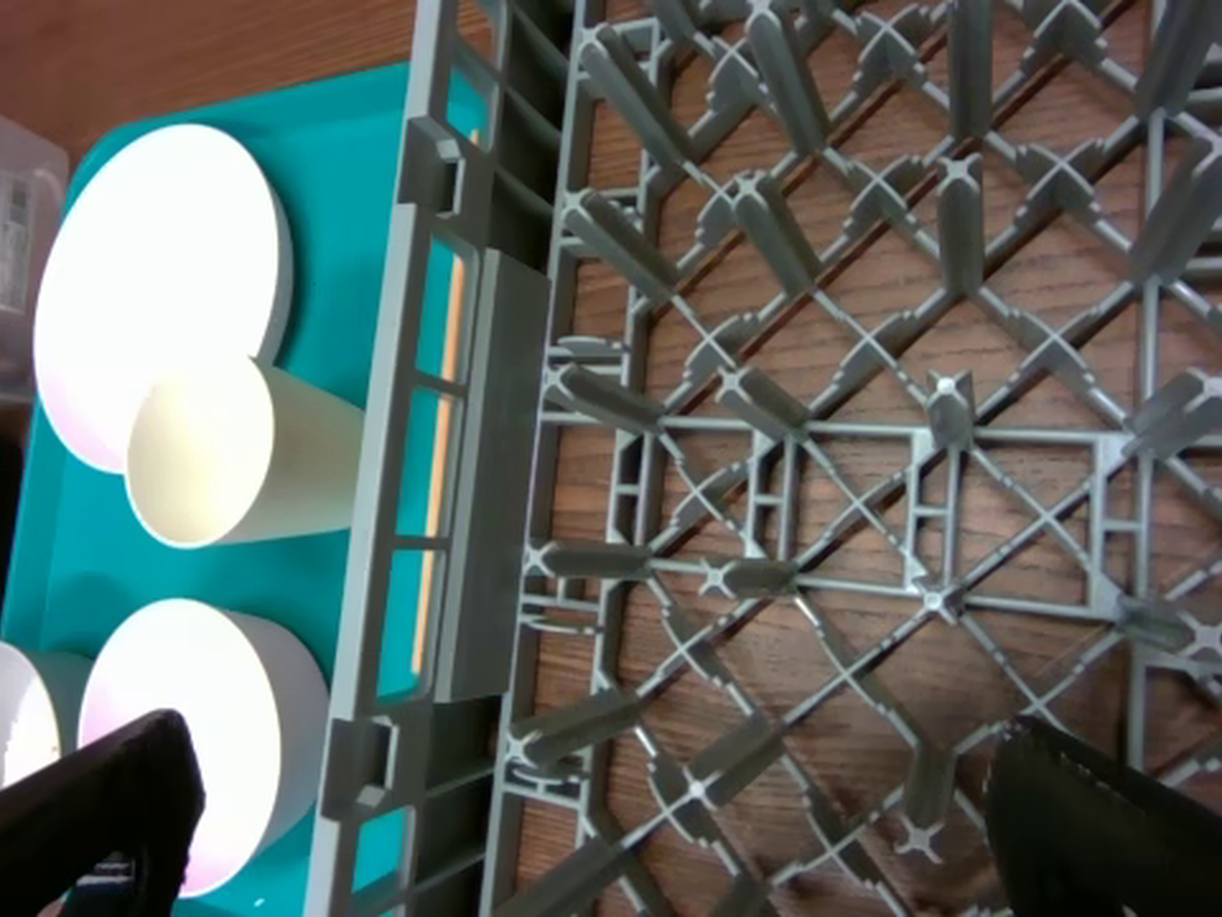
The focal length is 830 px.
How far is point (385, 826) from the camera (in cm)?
29.0
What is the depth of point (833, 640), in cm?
27.3
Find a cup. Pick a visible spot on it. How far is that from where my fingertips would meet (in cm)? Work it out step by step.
Where the fingertips would meet: at (586, 759), depth ≈ 9.5 cm
Cup: at (243, 449), depth ≈ 29.8 cm
Forward = object depth - fingertip depth = 29.8 - 9.5 = 20.3 cm
Right of the fingertips ≈ -12.4 cm
Down from the fingertips ≈ -3.7 cm
Distance = sqrt(forward^2 + right^2 + down^2) = sqrt(20.3^2 + (-12.4)^2 + (-3.7)^2) = 24.1 cm
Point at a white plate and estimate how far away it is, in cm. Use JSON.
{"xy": [169, 266], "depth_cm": 45.1}
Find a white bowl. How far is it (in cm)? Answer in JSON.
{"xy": [197, 661], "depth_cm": 35.0}
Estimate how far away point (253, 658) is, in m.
0.329
